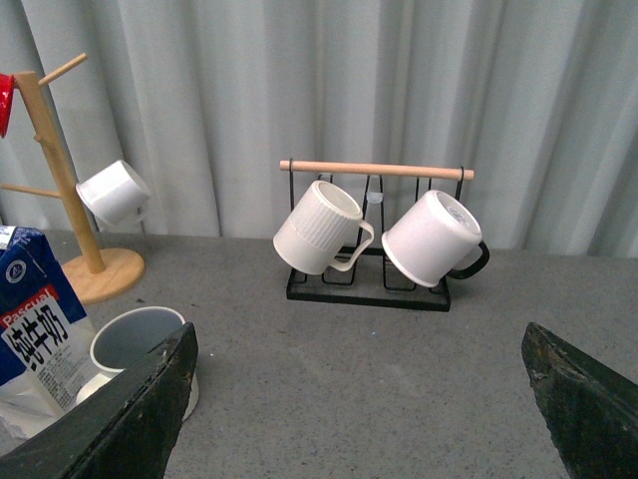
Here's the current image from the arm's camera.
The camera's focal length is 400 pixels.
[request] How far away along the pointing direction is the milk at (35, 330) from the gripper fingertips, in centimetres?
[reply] The milk at (35, 330): 15.4 centimetres.
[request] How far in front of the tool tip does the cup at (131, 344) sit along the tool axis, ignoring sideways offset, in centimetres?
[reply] 20.9 centimetres more.
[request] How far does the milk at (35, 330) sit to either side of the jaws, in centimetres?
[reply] 22.9 centimetres to the left.
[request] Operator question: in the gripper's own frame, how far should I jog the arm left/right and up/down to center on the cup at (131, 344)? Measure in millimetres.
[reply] The gripper should go 194 millimetres to the left and 209 millimetres down.
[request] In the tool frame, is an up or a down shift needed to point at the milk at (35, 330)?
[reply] Go down.
